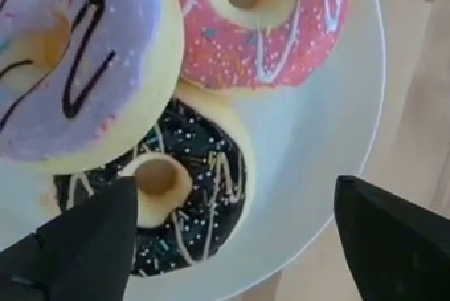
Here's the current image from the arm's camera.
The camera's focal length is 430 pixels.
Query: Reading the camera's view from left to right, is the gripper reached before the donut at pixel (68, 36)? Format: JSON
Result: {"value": "no"}
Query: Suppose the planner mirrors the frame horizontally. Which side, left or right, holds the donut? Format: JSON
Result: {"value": "right"}
